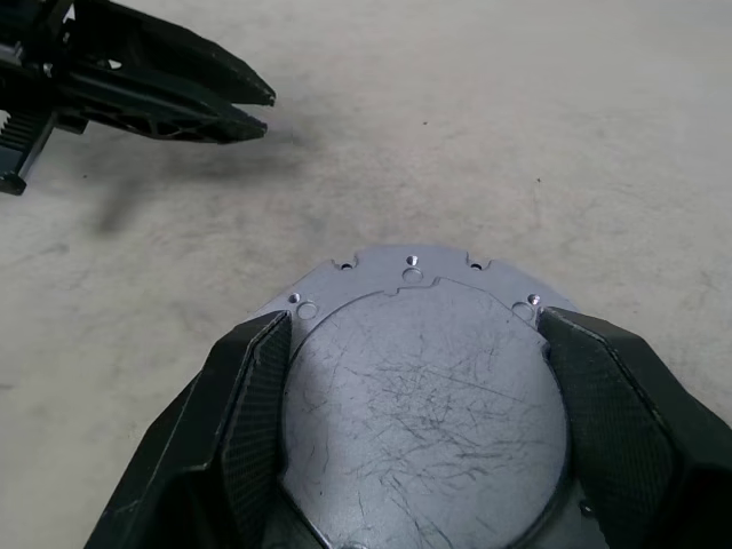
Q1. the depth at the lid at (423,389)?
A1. Depth: 92 millimetres.

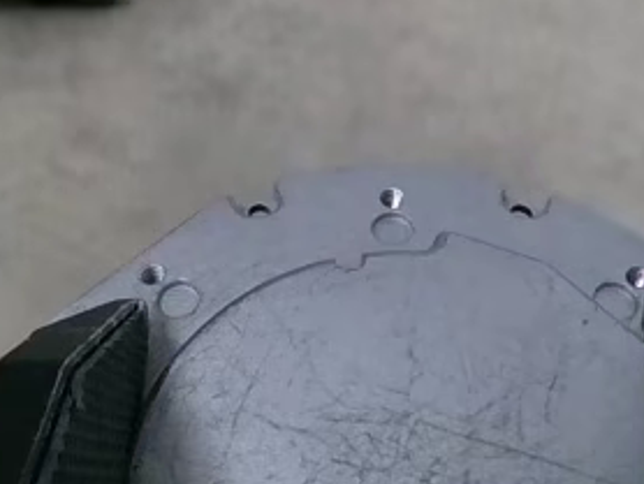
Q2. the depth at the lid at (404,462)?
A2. Depth: 91 millimetres.

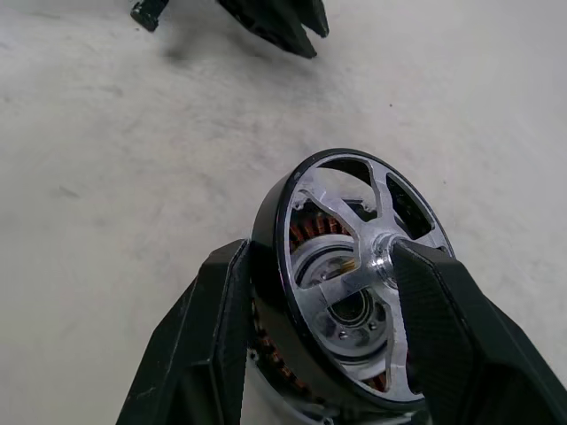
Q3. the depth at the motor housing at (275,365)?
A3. Depth: 111 millimetres.

